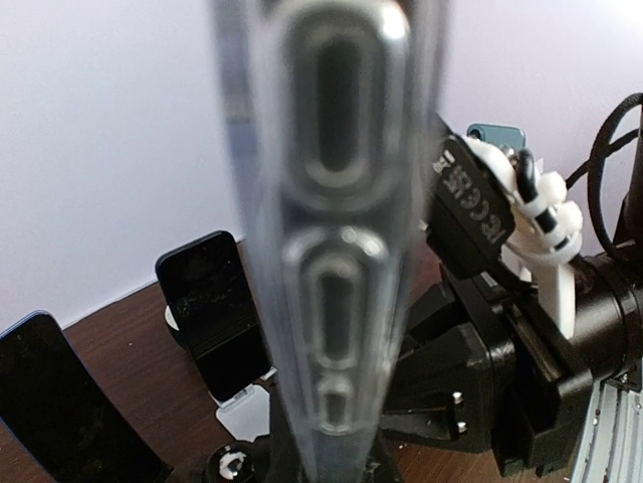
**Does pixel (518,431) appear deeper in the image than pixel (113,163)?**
No.

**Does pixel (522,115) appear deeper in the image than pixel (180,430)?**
Yes.

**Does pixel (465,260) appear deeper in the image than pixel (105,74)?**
No.

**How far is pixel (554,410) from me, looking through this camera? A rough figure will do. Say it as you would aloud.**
Three inches.

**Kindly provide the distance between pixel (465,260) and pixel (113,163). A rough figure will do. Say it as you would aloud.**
Twenty-four inches.

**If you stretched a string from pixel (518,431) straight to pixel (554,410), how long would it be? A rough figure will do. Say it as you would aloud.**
One inch.

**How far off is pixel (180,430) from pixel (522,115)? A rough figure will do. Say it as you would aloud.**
Thirty inches.

